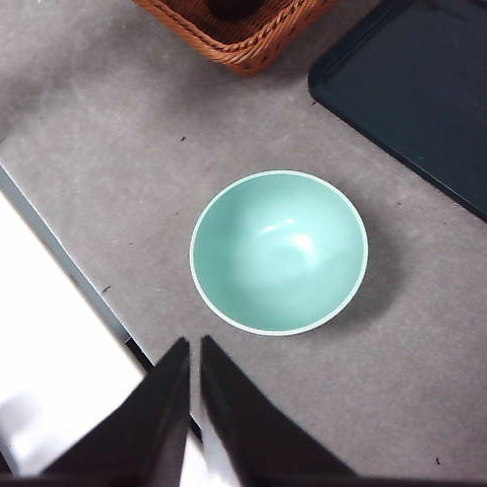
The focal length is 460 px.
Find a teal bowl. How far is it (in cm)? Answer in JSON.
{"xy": [278, 251], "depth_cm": 36.8}
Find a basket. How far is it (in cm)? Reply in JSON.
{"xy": [244, 45], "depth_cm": 37.2}
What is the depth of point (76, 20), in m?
0.54
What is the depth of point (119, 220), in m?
0.42
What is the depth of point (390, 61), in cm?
39.9
